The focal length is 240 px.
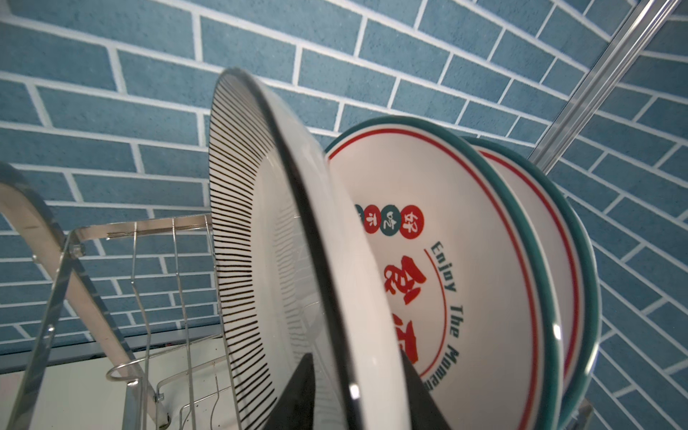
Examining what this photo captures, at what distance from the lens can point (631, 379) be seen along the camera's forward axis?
1.248ft

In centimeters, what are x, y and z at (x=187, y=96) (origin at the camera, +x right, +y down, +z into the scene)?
(-16.6, -12.2, 25.1)

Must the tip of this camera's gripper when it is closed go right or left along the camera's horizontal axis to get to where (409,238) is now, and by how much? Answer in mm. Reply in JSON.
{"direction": "right", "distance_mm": 38}

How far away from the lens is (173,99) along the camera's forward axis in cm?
24.8

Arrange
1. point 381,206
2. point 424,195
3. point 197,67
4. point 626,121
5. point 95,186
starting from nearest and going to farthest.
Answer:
point 424,195, point 381,206, point 197,67, point 95,186, point 626,121

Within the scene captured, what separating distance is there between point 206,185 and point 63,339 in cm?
36.3

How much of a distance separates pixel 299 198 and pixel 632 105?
23.31 inches

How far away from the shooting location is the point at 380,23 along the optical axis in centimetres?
26.7

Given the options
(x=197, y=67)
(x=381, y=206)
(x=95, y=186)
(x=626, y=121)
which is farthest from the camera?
(x=626, y=121)

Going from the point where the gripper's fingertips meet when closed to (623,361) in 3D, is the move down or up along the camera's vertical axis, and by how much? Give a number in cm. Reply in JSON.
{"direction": "down", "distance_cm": 15.8}

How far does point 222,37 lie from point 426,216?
0.250 metres

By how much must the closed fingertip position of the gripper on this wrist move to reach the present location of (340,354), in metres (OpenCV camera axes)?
(-0.002, -0.022, -0.039)

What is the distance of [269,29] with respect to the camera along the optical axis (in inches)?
9.43

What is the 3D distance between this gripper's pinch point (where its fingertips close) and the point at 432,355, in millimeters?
63

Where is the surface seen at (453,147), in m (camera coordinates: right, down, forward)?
(0.050, -0.033, 0.113)

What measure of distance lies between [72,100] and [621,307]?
2.490 feet

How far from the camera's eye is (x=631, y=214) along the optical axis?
38.3 centimetres

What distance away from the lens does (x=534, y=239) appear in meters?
0.091

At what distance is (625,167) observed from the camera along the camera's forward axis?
39.0cm

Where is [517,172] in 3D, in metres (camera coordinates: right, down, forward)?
(0.099, -0.027, 0.141)

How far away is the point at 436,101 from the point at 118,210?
0.438 metres

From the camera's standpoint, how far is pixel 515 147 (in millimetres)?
463

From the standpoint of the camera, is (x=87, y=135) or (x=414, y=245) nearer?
(x=414, y=245)

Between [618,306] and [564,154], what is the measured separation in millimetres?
262

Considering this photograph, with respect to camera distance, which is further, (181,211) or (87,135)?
(181,211)

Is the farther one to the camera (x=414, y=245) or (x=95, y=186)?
(x=95, y=186)

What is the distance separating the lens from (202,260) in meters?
0.387
